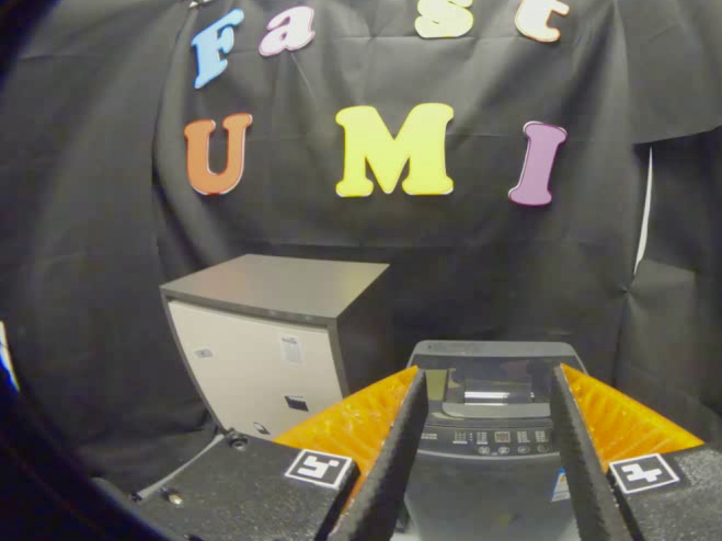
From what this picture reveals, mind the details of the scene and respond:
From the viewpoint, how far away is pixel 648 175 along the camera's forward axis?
0.75 meters

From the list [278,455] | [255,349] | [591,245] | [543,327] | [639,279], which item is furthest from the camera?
[543,327]

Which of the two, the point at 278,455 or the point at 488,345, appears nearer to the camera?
the point at 278,455

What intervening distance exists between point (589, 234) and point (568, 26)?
2.726 ft

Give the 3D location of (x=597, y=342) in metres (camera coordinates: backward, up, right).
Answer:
(-0.941, -0.297, 0.738)

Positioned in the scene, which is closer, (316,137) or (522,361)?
(522,361)

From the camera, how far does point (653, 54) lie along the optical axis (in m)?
0.54

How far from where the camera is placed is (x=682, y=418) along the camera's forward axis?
562 mm

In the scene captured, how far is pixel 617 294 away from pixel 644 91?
0.75 meters

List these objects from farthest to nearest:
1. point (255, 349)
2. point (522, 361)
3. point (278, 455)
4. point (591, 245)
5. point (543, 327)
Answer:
point (543, 327) > point (591, 245) > point (522, 361) > point (255, 349) > point (278, 455)

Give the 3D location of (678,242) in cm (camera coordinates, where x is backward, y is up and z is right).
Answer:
(-63.4, 6.4, 80.2)

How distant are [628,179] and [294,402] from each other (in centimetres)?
108.9

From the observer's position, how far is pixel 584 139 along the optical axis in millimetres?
847

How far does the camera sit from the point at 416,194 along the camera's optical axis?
102.4cm

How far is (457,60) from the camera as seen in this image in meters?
0.87

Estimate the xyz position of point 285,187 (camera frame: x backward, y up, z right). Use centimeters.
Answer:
(-111.4, 29.1, -26.3)

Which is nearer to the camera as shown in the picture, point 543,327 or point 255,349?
point 255,349

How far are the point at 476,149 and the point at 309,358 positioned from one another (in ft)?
2.65

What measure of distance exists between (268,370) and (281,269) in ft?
0.90

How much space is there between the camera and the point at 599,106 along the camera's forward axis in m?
0.79

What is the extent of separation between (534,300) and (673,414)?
62.6 centimetres

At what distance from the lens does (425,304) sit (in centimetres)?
113.4

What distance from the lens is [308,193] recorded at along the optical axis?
1.10 metres
